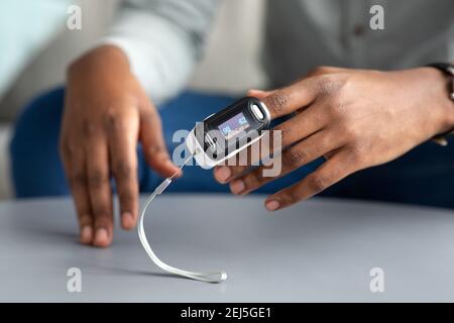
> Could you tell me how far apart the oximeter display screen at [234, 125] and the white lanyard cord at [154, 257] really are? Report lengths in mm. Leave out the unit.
116
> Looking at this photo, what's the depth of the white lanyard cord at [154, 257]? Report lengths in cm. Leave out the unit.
75
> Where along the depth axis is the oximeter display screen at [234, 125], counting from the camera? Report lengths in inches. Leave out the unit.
28
